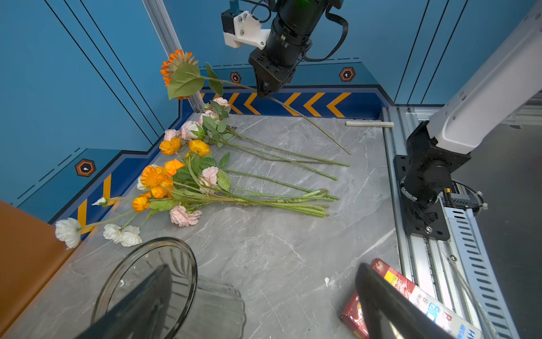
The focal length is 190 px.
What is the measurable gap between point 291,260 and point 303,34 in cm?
36.4

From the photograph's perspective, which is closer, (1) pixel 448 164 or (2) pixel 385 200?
(1) pixel 448 164

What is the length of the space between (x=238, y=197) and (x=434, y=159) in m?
0.39

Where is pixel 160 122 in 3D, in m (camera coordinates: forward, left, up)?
(0.706, 0.386, 0.150)

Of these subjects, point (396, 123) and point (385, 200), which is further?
point (396, 123)

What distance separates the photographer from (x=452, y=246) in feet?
1.14

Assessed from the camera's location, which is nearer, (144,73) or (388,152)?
(388,152)

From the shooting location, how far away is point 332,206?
434mm

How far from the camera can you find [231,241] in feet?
1.39

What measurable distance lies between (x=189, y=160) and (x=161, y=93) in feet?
1.07

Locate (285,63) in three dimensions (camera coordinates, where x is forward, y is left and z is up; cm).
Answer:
(30.6, -3.4, 15.4)

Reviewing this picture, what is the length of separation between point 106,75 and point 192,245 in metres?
0.50

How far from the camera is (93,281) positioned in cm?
41.6

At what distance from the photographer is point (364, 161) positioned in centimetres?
50.1

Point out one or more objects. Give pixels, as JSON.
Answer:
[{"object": "orange flower", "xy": [176, 65]}, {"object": "glass vase", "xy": [216, 305]}]

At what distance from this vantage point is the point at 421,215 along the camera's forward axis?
0.38 meters

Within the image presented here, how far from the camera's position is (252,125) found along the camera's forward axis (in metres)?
0.68

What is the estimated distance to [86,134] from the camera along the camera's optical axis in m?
0.50
